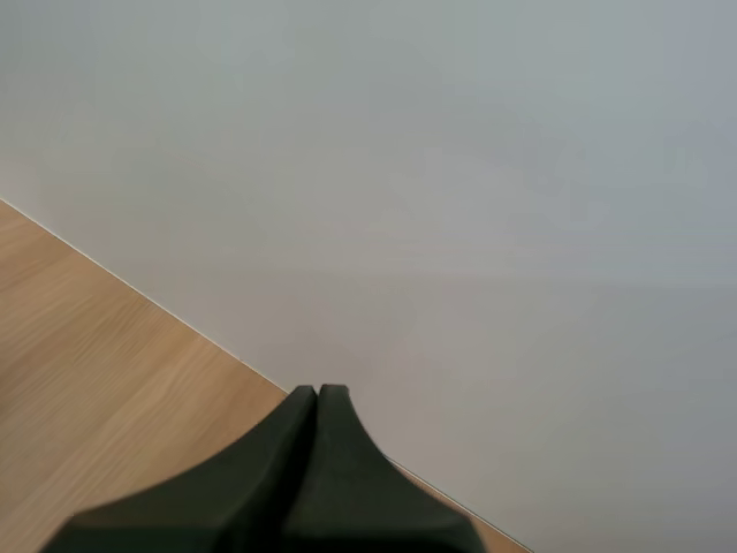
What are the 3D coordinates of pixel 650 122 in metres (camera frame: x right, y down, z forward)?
(0.141, -0.080, 0.224)

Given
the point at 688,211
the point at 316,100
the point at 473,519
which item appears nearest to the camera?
the point at 688,211

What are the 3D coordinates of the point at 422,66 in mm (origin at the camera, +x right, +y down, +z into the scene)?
(29, -122, 252)

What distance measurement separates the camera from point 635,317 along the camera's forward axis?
0.294 metres

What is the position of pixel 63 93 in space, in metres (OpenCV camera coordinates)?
(-0.276, -0.168, 0.396)

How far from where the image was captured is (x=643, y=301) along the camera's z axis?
0.285m

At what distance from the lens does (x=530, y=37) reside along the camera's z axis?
22.3 cm

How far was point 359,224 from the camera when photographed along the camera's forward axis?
0.343m

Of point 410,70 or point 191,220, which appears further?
point 191,220

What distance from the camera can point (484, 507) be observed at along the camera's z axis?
522 millimetres

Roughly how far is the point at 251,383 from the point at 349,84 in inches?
15.16

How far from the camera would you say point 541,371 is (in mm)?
357

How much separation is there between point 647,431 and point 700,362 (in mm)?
85

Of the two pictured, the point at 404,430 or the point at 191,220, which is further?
the point at 404,430

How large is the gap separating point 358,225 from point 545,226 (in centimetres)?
13.5

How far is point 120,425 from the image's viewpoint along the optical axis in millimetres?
459

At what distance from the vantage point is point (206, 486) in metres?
0.062

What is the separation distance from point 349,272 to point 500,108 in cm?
18.3

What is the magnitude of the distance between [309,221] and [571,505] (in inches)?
15.14

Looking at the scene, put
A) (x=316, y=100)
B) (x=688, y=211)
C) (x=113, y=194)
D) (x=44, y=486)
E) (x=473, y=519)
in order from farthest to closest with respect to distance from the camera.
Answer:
(x=473, y=519) → (x=113, y=194) → (x=44, y=486) → (x=316, y=100) → (x=688, y=211)

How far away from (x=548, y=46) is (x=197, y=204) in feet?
1.039

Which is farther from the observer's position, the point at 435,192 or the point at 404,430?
the point at 404,430

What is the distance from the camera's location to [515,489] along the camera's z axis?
47.2cm
